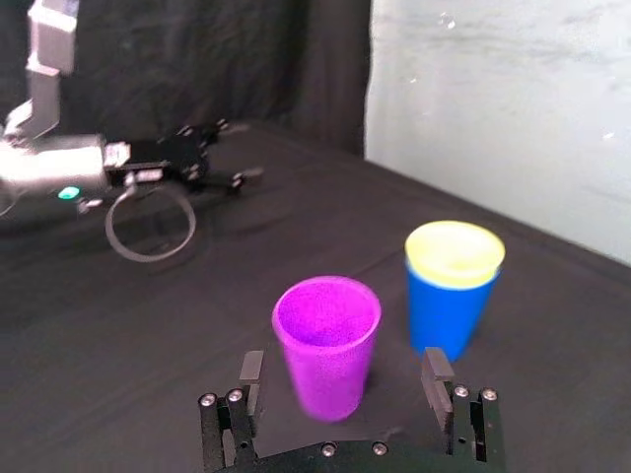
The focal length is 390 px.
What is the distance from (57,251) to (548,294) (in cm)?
52.8

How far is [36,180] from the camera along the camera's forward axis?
0.346 m

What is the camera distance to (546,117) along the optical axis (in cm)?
64.9

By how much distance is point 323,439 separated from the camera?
0.251 metres

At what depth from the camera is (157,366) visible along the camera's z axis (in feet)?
1.001

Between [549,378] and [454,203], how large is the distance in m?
0.275

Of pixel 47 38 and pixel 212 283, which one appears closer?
pixel 47 38

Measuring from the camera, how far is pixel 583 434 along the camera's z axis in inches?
9.78

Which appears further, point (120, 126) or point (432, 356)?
point (120, 126)

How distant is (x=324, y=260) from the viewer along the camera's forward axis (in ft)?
1.372

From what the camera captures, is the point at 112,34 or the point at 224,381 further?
the point at 112,34

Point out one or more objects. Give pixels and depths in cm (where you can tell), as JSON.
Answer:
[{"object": "blue cup", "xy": [446, 313], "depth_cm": 26.4}, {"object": "purple cup", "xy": [327, 345]}]

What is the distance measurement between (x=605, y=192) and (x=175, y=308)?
65.9cm

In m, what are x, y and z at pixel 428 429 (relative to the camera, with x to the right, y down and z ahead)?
(0.072, 0.123, 0.254)

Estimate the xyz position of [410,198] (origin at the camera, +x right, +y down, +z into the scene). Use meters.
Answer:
(0.125, -0.060, 0.531)

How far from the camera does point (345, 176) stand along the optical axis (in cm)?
60.0

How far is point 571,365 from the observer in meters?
0.293

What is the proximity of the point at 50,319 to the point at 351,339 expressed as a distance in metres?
0.280
